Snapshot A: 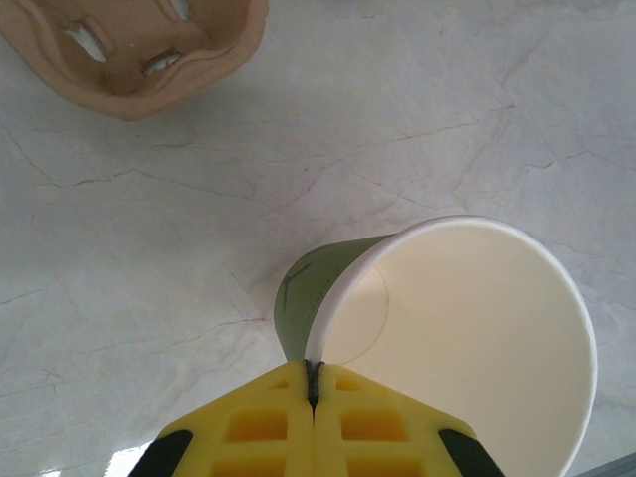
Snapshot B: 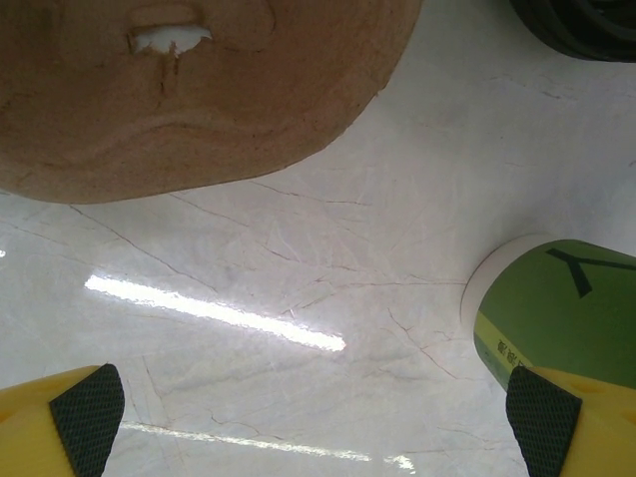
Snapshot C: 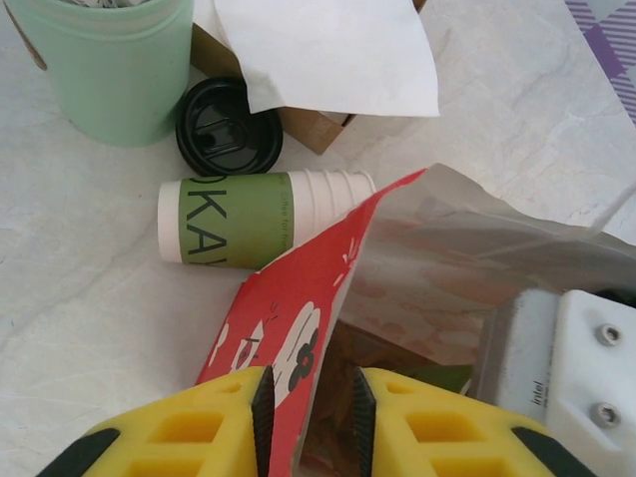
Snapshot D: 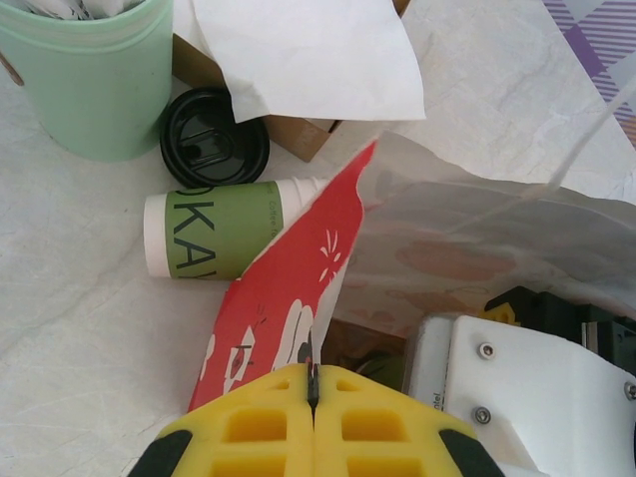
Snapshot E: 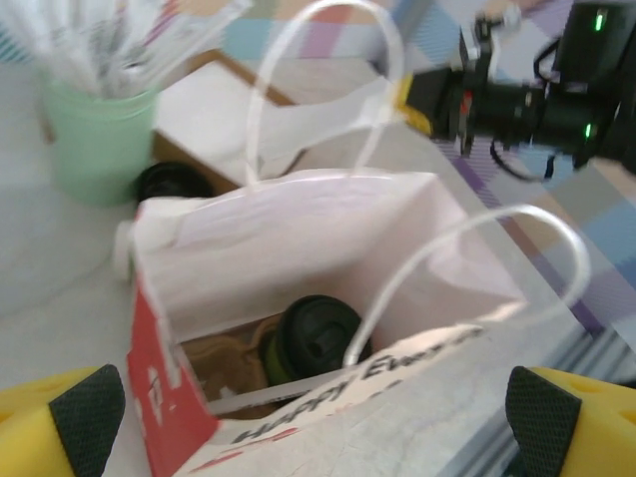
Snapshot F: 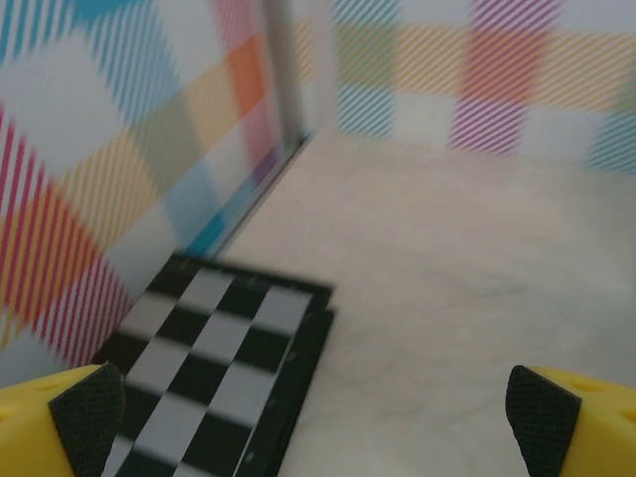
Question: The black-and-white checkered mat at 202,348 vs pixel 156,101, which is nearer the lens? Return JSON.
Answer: {"value": "black-and-white checkered mat at 202,348"}

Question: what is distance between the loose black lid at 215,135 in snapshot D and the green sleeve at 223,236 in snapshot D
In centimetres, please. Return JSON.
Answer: {"value_cm": 11.3}

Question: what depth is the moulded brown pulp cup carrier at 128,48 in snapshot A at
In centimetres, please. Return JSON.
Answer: {"value_cm": 19.5}

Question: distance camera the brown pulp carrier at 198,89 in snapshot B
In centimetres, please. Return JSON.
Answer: {"value_cm": 8.8}

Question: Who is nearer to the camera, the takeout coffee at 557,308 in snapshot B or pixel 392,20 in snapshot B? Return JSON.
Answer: {"value": "pixel 392,20 in snapshot B"}

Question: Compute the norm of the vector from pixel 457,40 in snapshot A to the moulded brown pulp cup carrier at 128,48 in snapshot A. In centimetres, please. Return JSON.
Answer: {"value_cm": 21.4}

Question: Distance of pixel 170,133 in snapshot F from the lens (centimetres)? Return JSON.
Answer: {"value_cm": 41.8}

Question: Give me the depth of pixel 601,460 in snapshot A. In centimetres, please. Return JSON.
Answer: {"value_cm": 30.3}

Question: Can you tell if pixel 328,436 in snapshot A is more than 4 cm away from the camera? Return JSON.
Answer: {"value": true}

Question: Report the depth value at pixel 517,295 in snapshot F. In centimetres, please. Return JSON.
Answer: {"value_cm": 39.1}

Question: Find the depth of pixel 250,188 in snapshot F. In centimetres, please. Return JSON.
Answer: {"value_cm": 61.0}

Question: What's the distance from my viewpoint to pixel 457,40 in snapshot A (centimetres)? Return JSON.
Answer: {"value_cm": 27.5}

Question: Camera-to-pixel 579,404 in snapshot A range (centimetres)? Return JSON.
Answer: {"value_cm": 11.8}

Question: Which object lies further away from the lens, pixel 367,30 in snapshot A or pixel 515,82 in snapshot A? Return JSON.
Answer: {"value": "pixel 515,82 in snapshot A"}

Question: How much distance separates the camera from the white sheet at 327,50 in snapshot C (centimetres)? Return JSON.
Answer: {"value_cm": 36.0}

